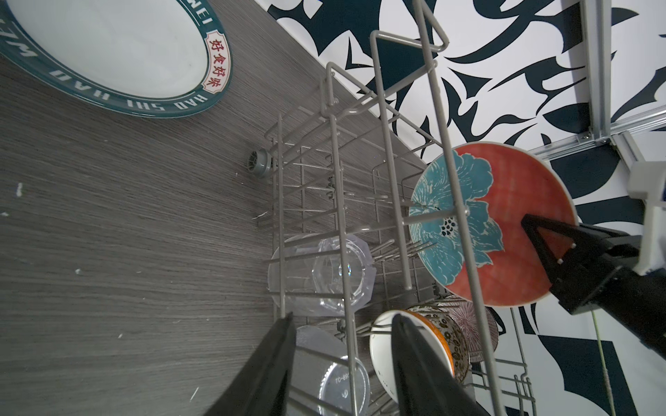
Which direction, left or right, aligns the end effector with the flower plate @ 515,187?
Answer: Right.
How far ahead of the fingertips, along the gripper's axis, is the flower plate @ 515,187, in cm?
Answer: 22.9 centimetres.
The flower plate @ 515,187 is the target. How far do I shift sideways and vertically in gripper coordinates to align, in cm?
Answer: 24.1 centimetres to the right, then 4.2 centimetres down.
